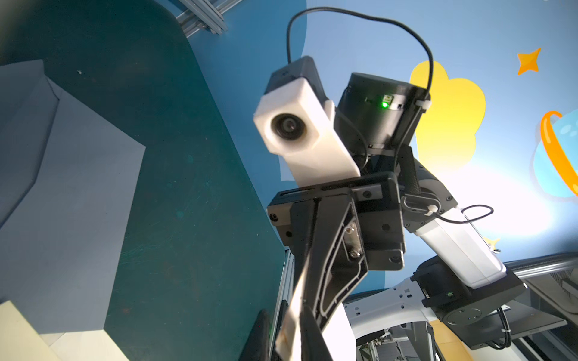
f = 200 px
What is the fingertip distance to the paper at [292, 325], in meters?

roughly 0.008 m

